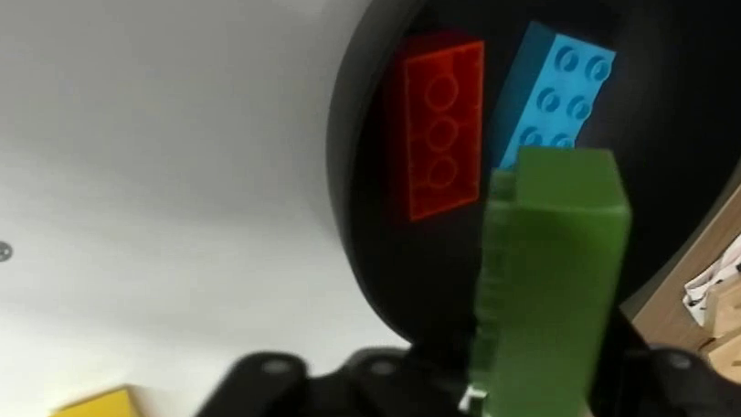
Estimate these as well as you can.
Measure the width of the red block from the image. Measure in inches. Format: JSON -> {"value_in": 1.4}
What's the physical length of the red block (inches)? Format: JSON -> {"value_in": 2.5}
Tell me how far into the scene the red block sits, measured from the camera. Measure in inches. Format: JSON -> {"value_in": 9.3}
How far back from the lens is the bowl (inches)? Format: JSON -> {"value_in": 10.1}
